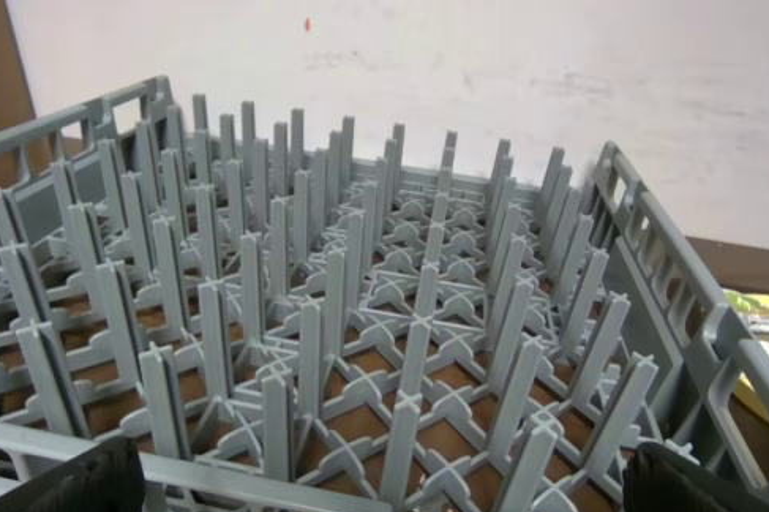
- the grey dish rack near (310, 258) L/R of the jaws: Left
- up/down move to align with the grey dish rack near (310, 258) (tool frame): Down by 10.0 cm
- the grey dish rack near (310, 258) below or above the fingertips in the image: Above
